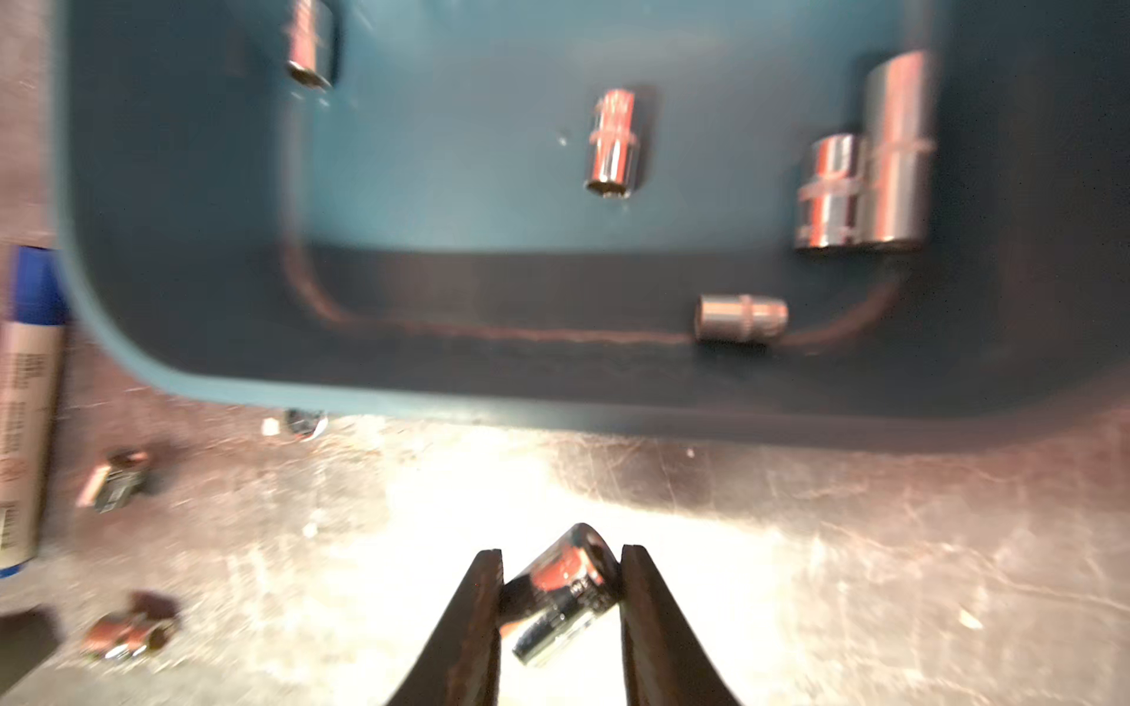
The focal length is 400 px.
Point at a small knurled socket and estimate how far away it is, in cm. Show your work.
Pixel: (731, 317)
Edges: (695, 317), (787, 319)
Size in pixels = √((787 − 695)² + (319 − 317)²) = 92 px
Real size ≈ 2.6 cm
Depth = focal length × real size ÷ size in pixels = 400 × 2.6 ÷ 92 = 11.3 cm
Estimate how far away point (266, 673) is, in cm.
17.2
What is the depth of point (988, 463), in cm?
12.2
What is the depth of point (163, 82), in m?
0.121
